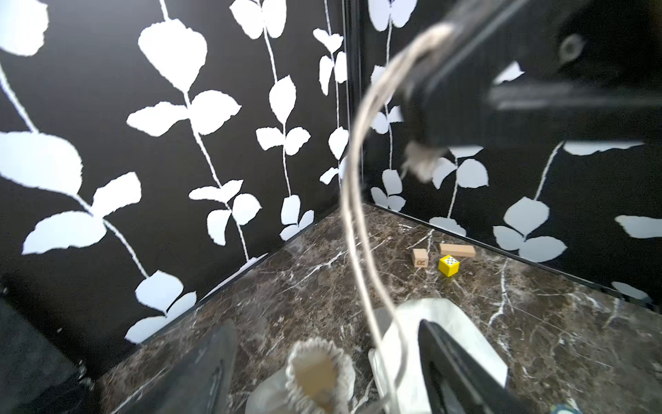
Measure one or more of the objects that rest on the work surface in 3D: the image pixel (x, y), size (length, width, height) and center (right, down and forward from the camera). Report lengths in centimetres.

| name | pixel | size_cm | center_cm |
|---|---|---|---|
| yellow dice | [448, 265] | [3.7, 2.4, 3.1] | [26.9, 13.0, 53.6] |
| wooden letter cube | [420, 256] | [3.6, 2.4, 3.0] | [21.2, 11.8, 56.7] |

